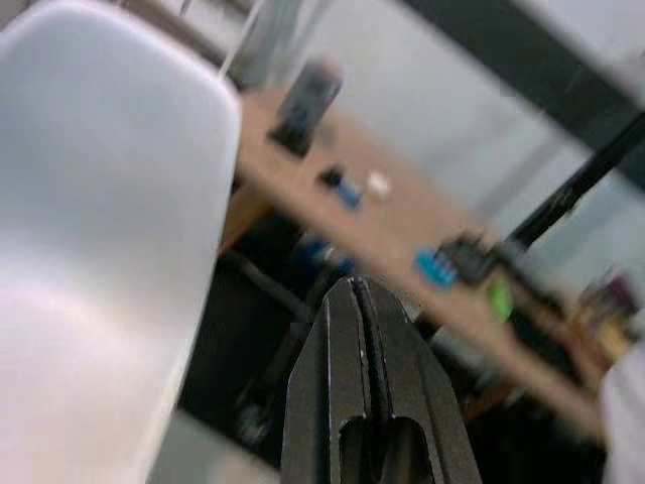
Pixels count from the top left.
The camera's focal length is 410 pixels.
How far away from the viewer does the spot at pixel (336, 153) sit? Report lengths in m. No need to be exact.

0.92 m

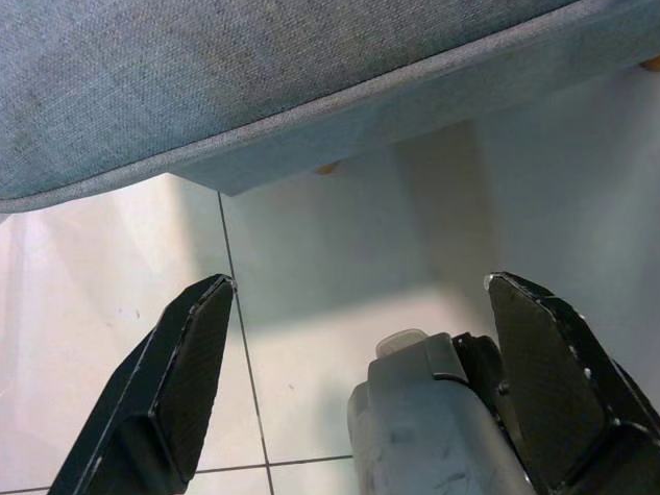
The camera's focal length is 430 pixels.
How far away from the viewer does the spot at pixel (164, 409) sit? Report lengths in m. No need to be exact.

0.07 m

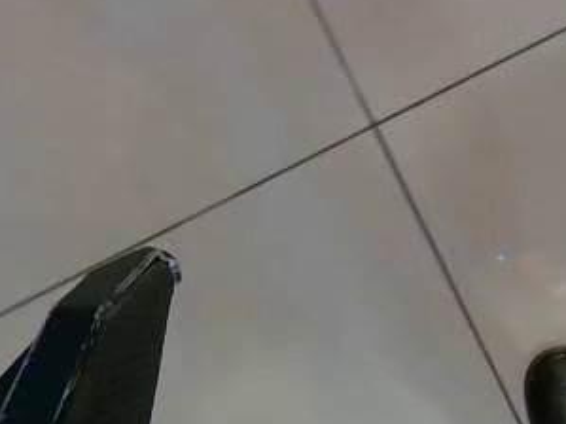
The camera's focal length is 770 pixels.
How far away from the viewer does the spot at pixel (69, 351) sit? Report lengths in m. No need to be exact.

0.08 m

